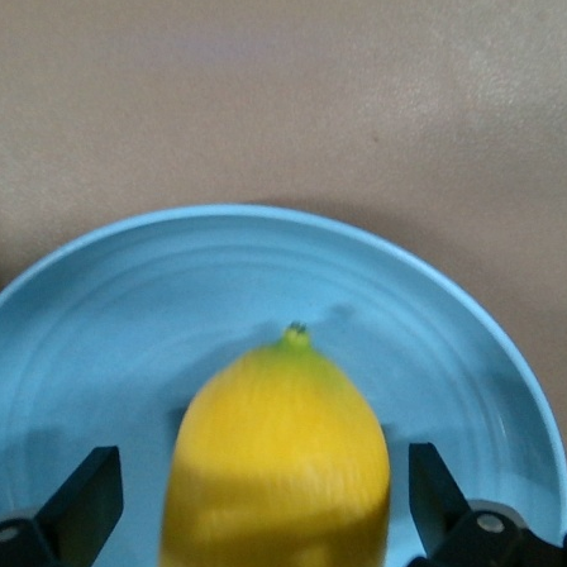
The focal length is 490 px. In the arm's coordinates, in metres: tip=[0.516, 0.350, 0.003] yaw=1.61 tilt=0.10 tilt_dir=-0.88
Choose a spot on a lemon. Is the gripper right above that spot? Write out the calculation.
Lemon: at (277, 462)
Going straight down, the gripper lands at: (266, 451)
Gap right in the image ≈ 0.009 m
Gap up in the image ≈ 0.022 m (measured parallel to the ground, though from here the point appears below the landing spot)
Image right, in the arm's axes = (cos(yaw), sin(yaw)) = (cos(1.61), sin(1.61)) = (-0.039, 0.999)
Image up, in the arm's axes = (-sin(yaw), cos(yaw)) = (-0.999, -0.039)
Move = gap right × image right + gap up × image up = 0.009 × (-0.039, 0.999) + 0.022 × (-0.999, -0.039) = (-0.022, 0.008) m
Target = tip + move = (0.516, 0.350) + (-0.022, 0.008) = (0.494, 0.358) m
Length of the move = √((-0.022)² + 0.008²) = 0.023 m
Lined up (within 0.02 m)? 0.023 ≥ 0.02, so no
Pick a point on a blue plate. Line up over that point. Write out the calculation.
Blue plate: at (82, 348)
Going straight down, the gripper lands at: (266, 451)
Gap right in the image ≈ -0.063 m
Gap up in the image ≈ 0.034 m
Image right, in the arm's axes = (cos(yaw), sin(yaw)) = (cos(1.61), sin(1.61)) = (-0.039, 0.999)
Image up, in the arm's axes = (-sin(yaw), cos(yaw)) = (-0.999, -0.039)
Move = gap right × image right + gap up × image up = -0.063 × (-0.039, 0.999) + 0.034 × (-0.999, -0.039) = (-0.032, -0.064) m
Target = tip + move = (0.516, 0.350) + (-0.032, -0.064) = (0.484, 0.286) m
Length of the move = √((-0.032)² + (-0.064)²) = 0.072 m
Lined up before the move (within 0.02 m)? 0.072 ≥ 0.02, so no
